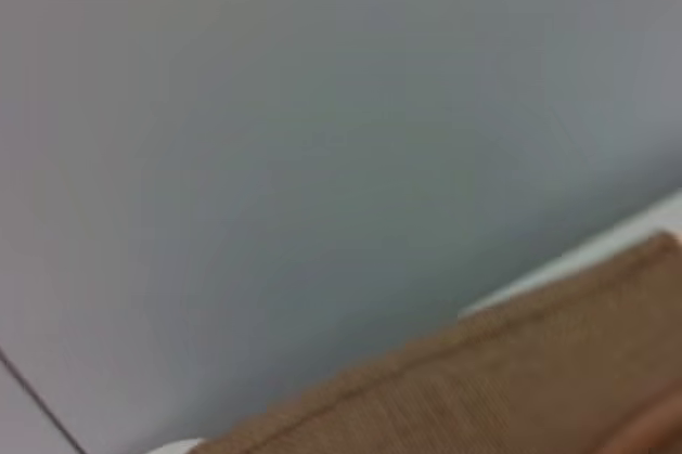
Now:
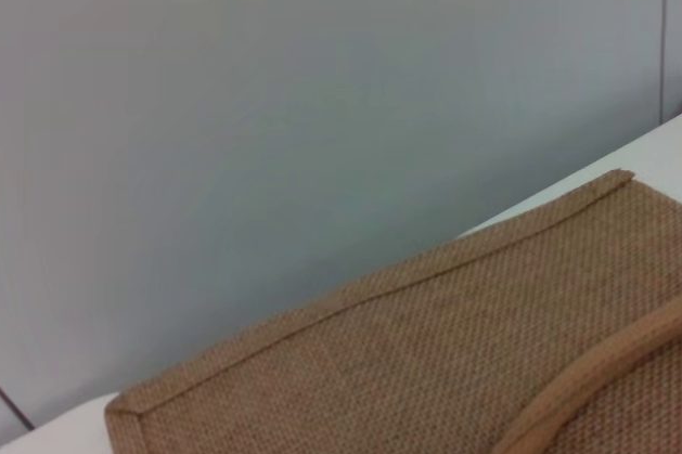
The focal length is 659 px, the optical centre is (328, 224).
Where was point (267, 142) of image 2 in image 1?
[323, 207]
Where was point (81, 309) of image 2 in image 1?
[152, 365]
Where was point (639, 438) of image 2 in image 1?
out of view
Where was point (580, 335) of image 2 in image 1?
[630, 402]
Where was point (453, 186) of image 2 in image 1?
[499, 241]
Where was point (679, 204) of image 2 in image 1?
out of view
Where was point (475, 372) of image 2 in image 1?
[529, 437]
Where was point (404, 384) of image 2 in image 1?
[461, 448]
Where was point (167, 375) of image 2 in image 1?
[233, 432]
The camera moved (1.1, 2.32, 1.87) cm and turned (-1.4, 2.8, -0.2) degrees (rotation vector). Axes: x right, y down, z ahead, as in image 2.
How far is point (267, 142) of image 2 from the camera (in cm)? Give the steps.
Same point in image 1: (323, 207)
Lens distortion: small
Without the rotation = (323, 207) rotated by (1.4, -2.8, 0.2) degrees = (291, 191)
Disparity in y = 191 - 142 = 49 px
Pixels from centre = 191 - 224 = -33 px
Depth = (focal length · move down - pixels from centre · move ahead) / disparity = (659 · 2.32 - (-33) · 1.87) / 49 = (1528.88 - (-61.71)) / 49 = 1590.59 / 49 = 32.5 cm
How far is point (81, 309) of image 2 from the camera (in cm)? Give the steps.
Same point in image 1: (152, 365)
Lens distortion: small
Without the rotation = (152, 365) rotated by (1.4, -2.8, 0.2) degrees = (118, 349)
Disparity in y = 349 - 309 = 40 px
Pixels from centre = 349 - 224 = 125 px
Depth = (focal length · move down - pixels from centre · move ahead) / disparity = (659 · 2.32 - 125 · 1.87) / 40 = (1528.88 - 233.75) / 40 = 1295.13 / 40 = 32.4 cm
